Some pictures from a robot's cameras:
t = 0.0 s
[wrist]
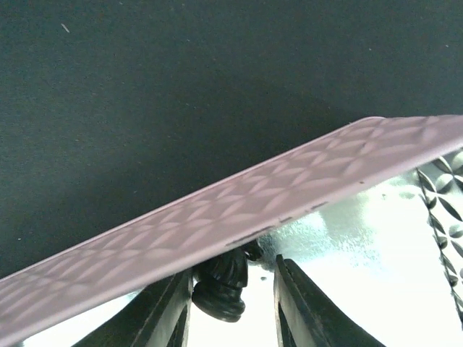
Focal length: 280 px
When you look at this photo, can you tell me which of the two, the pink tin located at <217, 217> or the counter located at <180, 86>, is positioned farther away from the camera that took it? the counter
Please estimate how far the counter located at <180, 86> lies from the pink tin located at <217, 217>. 5.0 cm
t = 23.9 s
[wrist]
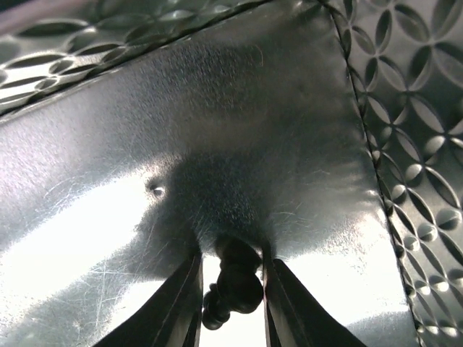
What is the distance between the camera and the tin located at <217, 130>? 8.5 cm
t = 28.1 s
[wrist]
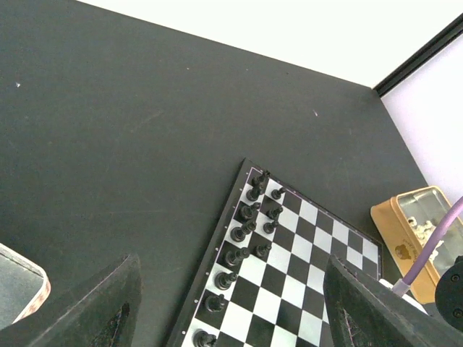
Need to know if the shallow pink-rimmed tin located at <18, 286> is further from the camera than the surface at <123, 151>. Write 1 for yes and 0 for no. 0
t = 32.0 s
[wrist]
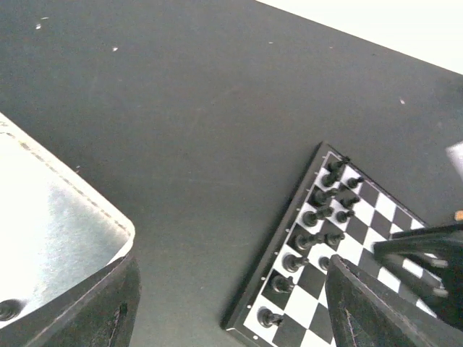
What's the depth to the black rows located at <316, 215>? 32.3 cm
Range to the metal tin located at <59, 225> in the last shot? 26.2 cm
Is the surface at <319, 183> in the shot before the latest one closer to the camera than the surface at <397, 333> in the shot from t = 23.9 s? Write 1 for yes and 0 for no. 0
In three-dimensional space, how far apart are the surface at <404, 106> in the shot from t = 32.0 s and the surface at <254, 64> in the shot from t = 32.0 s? 32.2 cm
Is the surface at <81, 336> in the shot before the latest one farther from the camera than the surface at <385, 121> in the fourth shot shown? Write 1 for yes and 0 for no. 0
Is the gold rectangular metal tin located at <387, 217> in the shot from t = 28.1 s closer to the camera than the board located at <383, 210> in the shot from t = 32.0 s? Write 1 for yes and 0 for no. 0
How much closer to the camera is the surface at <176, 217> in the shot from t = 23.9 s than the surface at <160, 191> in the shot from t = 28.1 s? 26.5 cm
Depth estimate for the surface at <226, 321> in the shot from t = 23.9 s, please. 10.5 cm
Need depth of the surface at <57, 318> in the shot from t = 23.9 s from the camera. 9.9 cm
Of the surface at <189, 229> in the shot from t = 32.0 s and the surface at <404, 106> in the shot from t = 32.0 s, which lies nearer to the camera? the surface at <189, 229> in the shot from t = 32.0 s
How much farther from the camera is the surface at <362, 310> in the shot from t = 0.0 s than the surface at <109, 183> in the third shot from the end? 2.4 cm
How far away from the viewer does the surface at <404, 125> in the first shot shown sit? 7.3 cm
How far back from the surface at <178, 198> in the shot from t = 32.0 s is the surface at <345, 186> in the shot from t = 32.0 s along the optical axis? 7.3 cm
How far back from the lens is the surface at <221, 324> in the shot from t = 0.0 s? 10.7 cm
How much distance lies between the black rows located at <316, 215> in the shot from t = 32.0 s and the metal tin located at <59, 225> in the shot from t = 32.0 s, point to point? 26.5 cm
